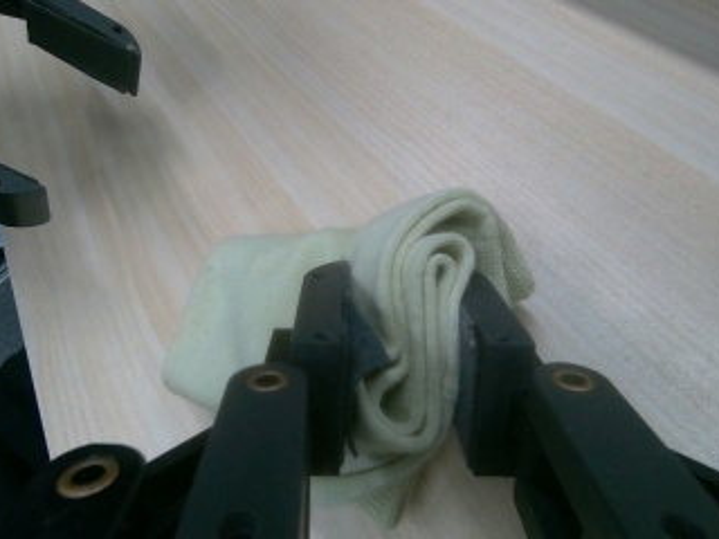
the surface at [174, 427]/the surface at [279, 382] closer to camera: The surface at [279, 382].
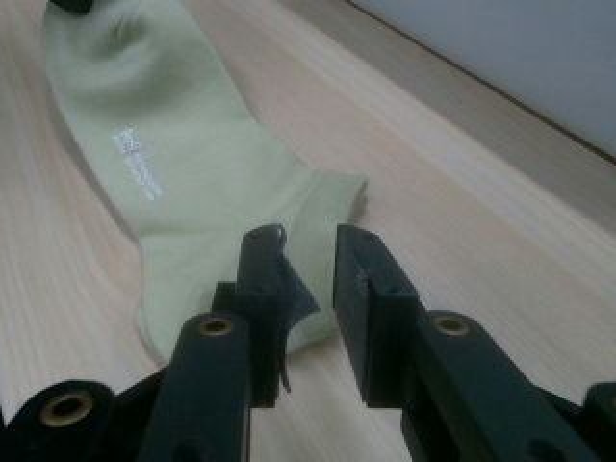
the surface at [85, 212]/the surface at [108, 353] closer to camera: The surface at [108, 353].
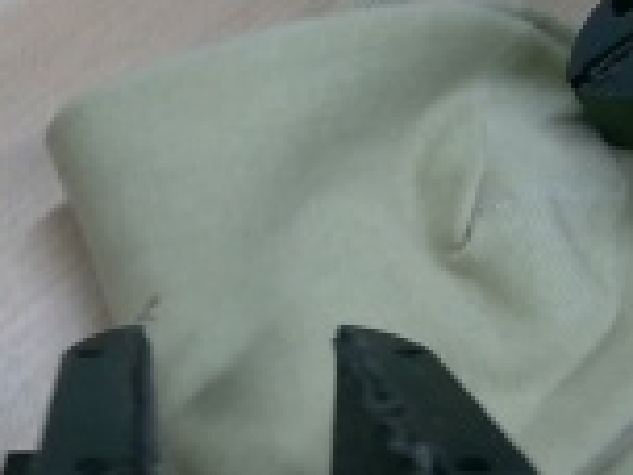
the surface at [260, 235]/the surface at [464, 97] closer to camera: The surface at [260, 235].
